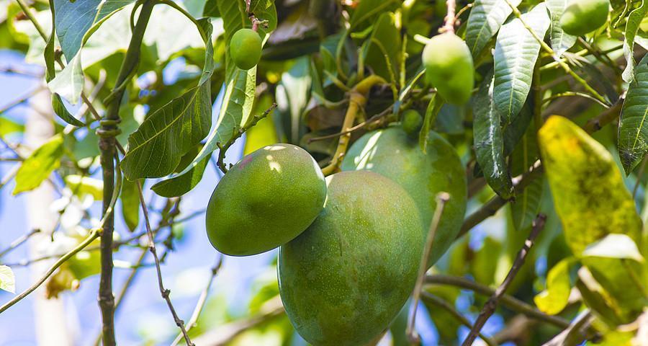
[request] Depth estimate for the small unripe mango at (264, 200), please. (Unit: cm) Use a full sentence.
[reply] The z-distance from the camera to the small unripe mango at (264, 200) is 75 centimeters.
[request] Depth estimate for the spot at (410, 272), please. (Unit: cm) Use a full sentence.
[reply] The z-distance from the camera to the spot at (410, 272) is 80 centimeters.
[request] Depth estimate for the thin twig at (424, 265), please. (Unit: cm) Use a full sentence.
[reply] The z-distance from the camera to the thin twig at (424, 265) is 67 centimeters.
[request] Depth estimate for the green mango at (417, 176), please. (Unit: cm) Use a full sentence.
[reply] The z-distance from the camera to the green mango at (417, 176) is 87 centimeters.
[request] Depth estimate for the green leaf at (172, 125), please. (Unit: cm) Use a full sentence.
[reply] The z-distance from the camera to the green leaf at (172, 125) is 81 centimeters.
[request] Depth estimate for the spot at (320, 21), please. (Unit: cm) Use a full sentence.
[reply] The z-distance from the camera to the spot at (320, 21) is 114 centimeters.
